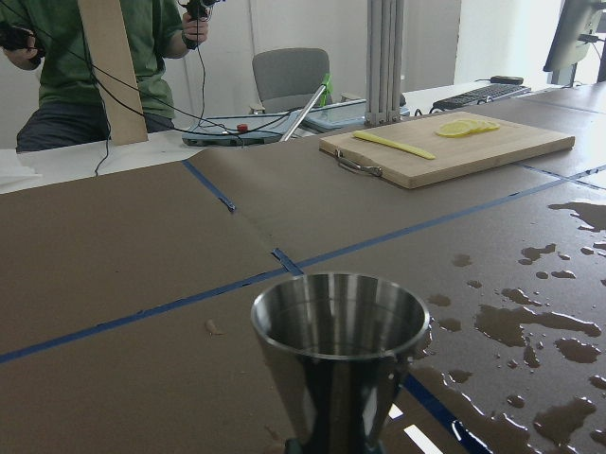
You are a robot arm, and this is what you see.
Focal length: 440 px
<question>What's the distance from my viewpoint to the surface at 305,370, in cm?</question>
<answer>14.4</answer>
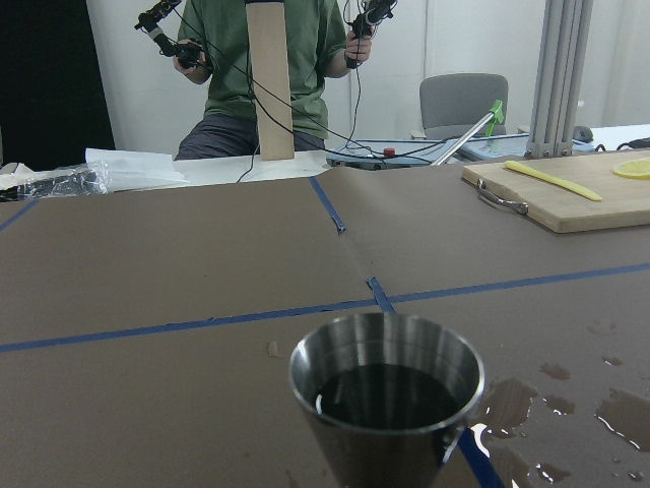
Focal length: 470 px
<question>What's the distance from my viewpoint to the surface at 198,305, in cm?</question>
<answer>38.3</answer>
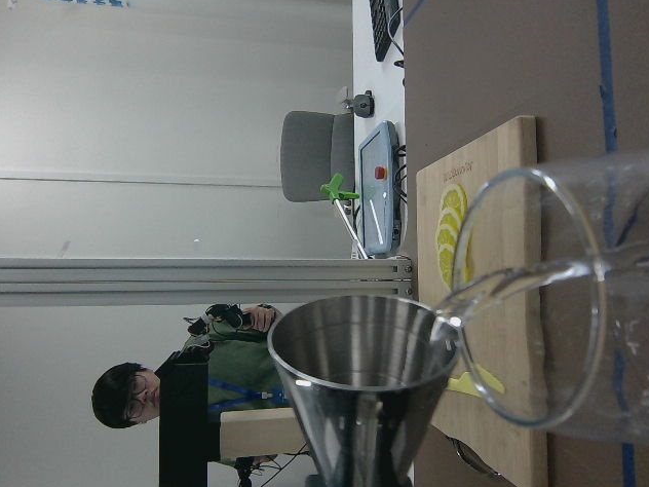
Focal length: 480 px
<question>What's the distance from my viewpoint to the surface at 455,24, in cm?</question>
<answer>57.7</answer>
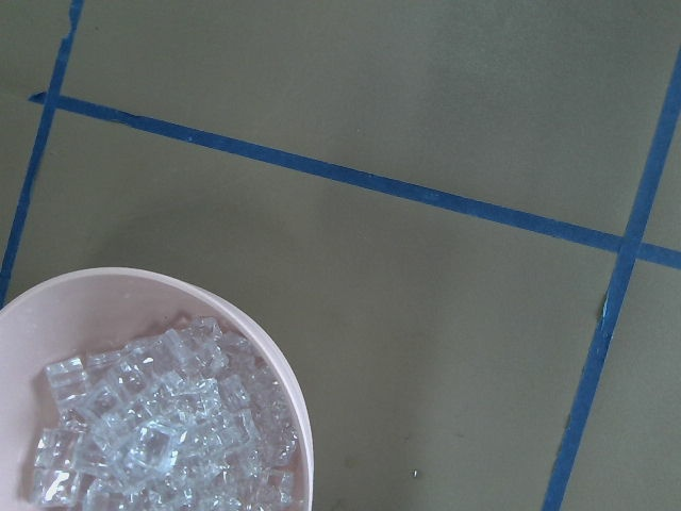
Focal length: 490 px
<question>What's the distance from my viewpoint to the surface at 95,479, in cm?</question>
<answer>29.3</answer>
